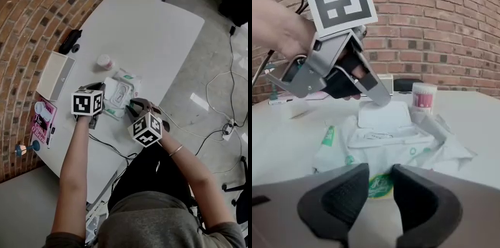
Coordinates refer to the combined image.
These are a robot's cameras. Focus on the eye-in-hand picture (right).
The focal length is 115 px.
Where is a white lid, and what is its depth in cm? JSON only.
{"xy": [383, 116], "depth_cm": 16.6}
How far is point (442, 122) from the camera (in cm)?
17.2
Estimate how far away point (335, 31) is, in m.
0.097
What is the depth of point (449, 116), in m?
0.276
